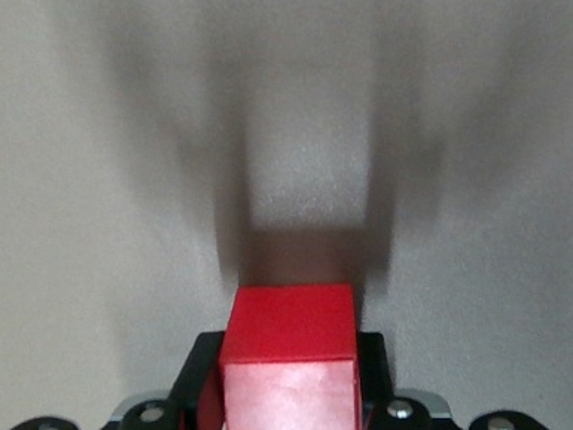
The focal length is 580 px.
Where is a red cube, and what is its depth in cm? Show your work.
Location: (289, 347)
Endpoints: (223, 379), (358, 373)
Size in the image = sqrt((358 - 223)**2 + (379 - 373)**2) = 135 px
Actual size ~ 3.3 cm
Distance from the camera = focal length * actual size / size in the image = 580 * 3.3 / 135 = 14.2 cm
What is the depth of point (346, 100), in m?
0.156
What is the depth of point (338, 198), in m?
0.165
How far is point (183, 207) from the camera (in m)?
0.167
